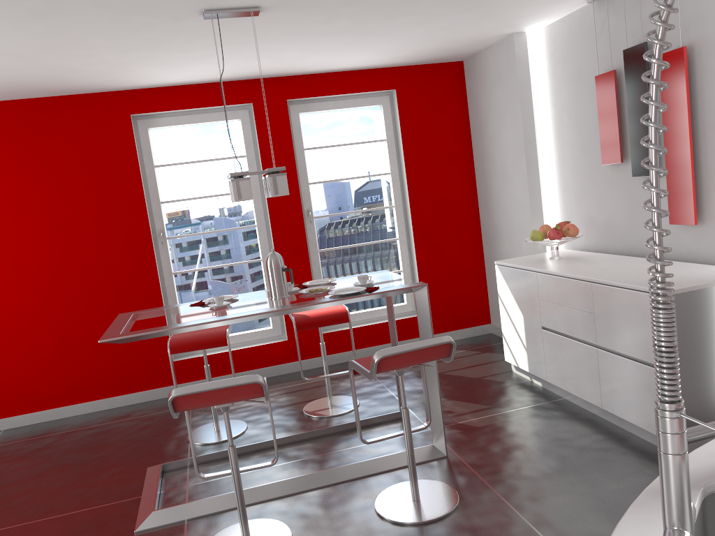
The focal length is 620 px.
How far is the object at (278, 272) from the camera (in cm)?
354.8
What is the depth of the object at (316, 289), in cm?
359.9
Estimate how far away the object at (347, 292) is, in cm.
340.9
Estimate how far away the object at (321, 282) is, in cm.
389.6
